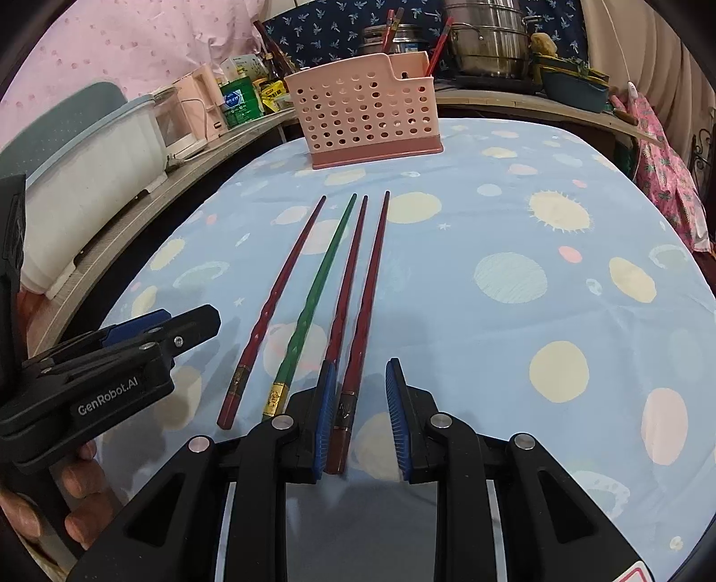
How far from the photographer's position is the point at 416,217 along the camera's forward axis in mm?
220

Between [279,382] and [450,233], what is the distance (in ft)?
0.52

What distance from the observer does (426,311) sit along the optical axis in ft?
0.51

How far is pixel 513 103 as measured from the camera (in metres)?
0.45

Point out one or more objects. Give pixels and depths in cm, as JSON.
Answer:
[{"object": "pink basket", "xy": [365, 114], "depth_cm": 29.2}]

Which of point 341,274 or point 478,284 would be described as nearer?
point 478,284

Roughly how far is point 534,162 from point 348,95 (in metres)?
0.24

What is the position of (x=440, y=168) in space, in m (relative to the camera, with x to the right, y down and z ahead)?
(0.091, -0.150, 0.278)

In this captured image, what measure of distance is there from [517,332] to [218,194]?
1.537 feet

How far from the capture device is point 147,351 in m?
0.07

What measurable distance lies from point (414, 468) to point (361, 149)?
0.36 meters

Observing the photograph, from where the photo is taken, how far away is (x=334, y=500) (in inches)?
3.83

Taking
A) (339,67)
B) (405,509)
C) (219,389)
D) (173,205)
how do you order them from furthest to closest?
(173,205)
(339,67)
(219,389)
(405,509)

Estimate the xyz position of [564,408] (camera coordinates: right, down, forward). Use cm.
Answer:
(9.6, 5.1, 9.7)

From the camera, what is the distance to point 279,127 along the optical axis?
635mm

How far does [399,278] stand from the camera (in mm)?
178

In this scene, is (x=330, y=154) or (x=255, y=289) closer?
(x=255, y=289)

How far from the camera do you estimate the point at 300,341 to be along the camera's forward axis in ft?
0.52
